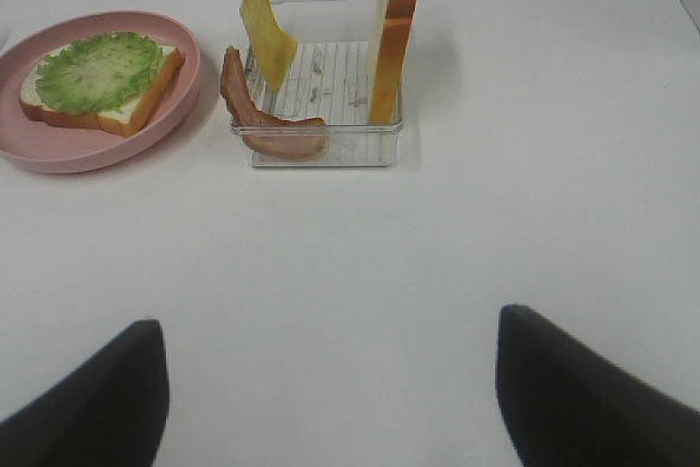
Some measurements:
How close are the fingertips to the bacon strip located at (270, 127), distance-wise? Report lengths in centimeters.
Straight-line range from the fingertips to the bacon strip located at (270, 127): 33.9 centimeters.
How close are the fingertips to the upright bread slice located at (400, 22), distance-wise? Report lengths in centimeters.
Straight-line range from the fingertips to the upright bread slice located at (400, 22): 34.7 centimeters.
